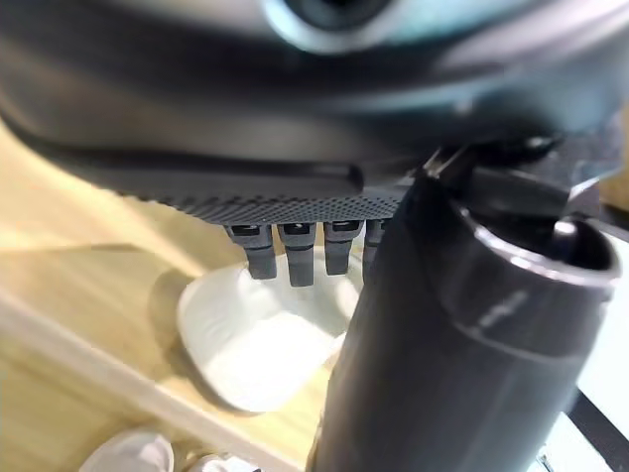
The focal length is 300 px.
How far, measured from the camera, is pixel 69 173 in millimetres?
68

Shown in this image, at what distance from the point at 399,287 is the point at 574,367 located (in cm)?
3.5

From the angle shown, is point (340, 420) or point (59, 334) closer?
point (340, 420)

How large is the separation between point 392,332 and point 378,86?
49mm

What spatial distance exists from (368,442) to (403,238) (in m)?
0.051

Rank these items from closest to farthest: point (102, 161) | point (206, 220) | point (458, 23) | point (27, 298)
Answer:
point (458, 23) < point (102, 161) < point (206, 220) < point (27, 298)

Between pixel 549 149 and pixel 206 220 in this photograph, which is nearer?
pixel 549 149

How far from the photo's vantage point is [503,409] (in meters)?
0.058

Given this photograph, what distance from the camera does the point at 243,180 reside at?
0.069m

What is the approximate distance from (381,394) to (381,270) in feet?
0.095

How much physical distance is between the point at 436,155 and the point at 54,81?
6.8 cm

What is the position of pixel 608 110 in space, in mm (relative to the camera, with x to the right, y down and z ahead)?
(52, -22, 52)

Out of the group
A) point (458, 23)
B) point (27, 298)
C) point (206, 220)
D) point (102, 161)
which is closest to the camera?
point (458, 23)

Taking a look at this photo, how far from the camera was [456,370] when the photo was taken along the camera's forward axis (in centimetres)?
5.8

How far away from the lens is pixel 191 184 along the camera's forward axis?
0.070 m

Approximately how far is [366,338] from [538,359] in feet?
0.112

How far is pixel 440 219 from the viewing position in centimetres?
5.6

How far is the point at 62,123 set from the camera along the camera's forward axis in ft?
0.190

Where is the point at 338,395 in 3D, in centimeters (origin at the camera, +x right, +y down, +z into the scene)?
(0.6, 4.3, 7.9)

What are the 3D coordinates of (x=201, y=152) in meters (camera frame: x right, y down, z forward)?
(-0.022, -0.017, 0.062)

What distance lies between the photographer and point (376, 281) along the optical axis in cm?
7.0

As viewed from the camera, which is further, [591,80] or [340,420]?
[340,420]

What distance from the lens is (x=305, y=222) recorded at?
10.8 centimetres
